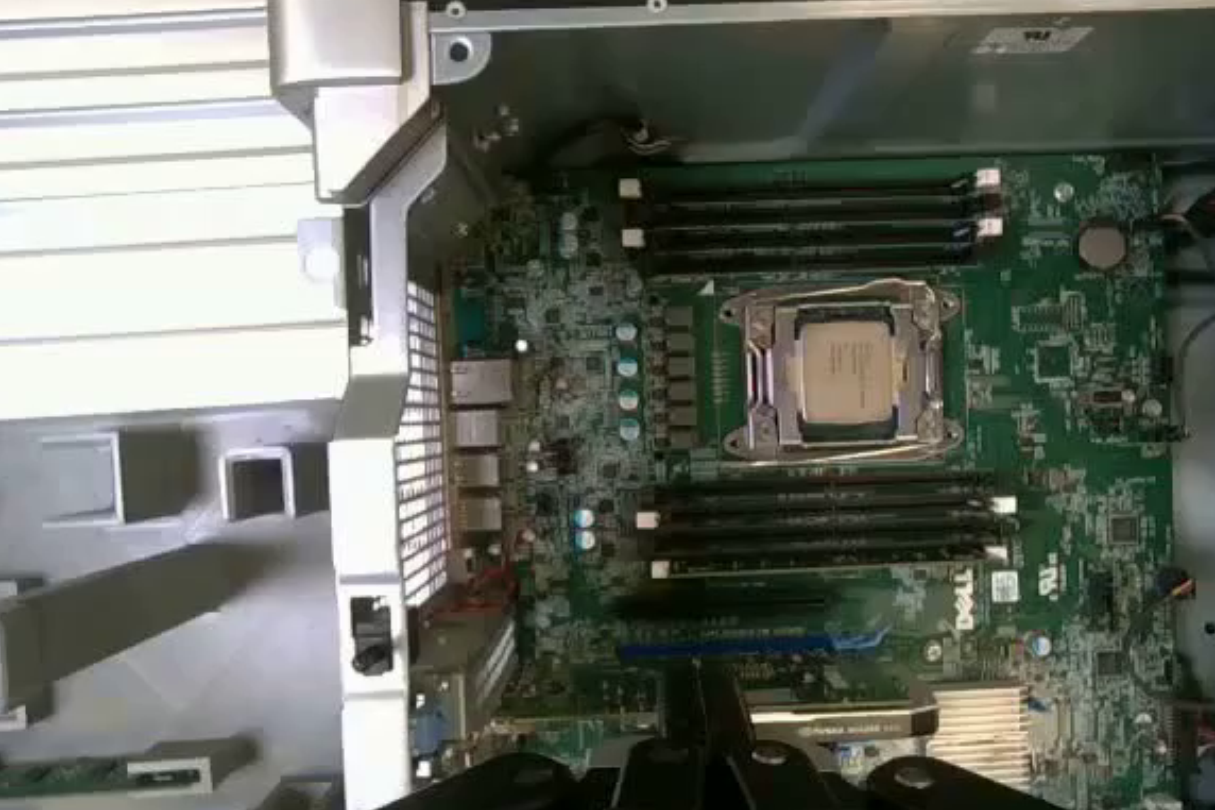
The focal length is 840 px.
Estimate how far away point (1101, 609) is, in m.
0.357
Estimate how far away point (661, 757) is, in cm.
10.8
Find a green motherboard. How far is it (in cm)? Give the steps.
Pixel: (871, 621)
Opposite edges: (499, 503), (1170, 499)
Size in pixels = √((1170 − 499)² + (503 − 499)²) = 671 px
Actual size ≈ 28.7 cm
Depth = focal length × actual size ÷ size in pixels = 840 × 28.7 ÷ 671 = 35.9 cm
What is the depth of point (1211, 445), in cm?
35.4
